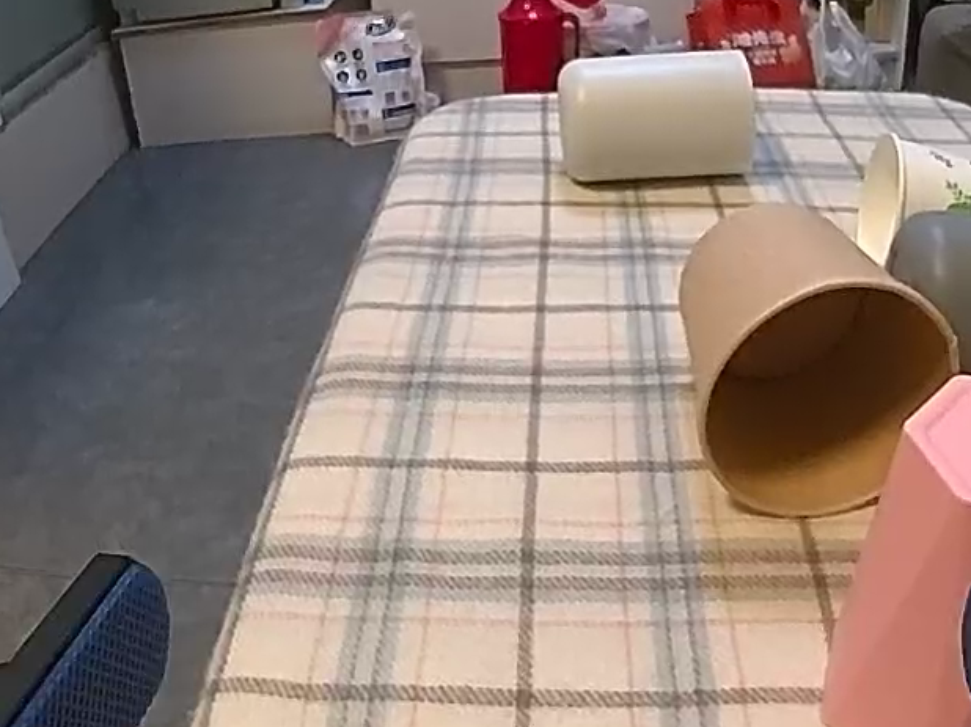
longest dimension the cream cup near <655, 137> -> Roughly 11 cm.
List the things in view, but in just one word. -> Containers
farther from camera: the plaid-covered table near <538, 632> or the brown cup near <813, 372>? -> The brown cup, by depth.
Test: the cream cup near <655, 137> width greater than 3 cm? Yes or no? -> Yes.
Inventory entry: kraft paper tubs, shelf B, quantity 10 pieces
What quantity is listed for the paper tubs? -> 10 pieces
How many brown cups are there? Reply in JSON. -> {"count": 1}
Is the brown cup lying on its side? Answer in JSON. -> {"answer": true}
